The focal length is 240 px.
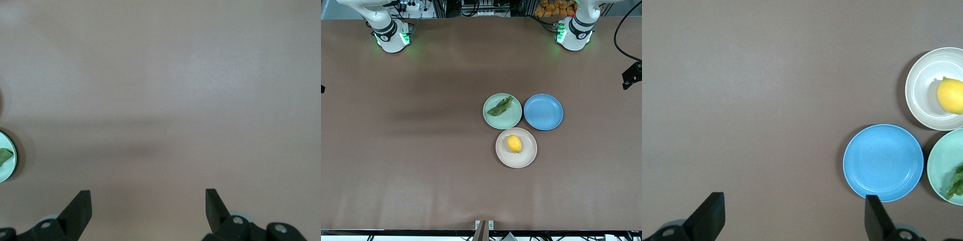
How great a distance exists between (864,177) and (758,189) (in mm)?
281

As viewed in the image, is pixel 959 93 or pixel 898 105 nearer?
pixel 959 93

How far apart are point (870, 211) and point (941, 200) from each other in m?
0.590

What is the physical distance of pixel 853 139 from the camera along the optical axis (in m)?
0.582

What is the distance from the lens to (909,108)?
23.08 inches

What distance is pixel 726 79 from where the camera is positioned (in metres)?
0.614

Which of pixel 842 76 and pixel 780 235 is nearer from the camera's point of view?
pixel 842 76

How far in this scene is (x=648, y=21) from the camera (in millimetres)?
612

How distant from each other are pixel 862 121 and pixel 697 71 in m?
0.441

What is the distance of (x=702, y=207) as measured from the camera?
0.130 m

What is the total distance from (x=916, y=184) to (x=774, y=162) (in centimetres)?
36.3

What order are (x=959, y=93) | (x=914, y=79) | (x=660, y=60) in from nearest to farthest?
(x=959, y=93)
(x=914, y=79)
(x=660, y=60)

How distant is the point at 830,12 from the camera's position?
57.6 cm

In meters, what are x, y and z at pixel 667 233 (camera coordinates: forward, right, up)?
(0.105, -0.058, -0.049)

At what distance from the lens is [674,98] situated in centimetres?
63.1

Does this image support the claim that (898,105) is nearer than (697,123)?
Yes

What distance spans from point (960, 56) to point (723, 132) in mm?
614

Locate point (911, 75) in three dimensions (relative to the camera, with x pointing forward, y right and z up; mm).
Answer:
(559, 261, 108)

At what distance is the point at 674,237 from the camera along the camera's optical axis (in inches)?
4.06

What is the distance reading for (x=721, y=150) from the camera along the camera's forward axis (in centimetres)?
63.7

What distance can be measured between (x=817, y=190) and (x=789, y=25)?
426 millimetres

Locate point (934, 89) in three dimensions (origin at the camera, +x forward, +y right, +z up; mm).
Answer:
(570, 323, 75)

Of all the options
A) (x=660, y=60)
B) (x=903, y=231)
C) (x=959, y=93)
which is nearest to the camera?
(x=903, y=231)
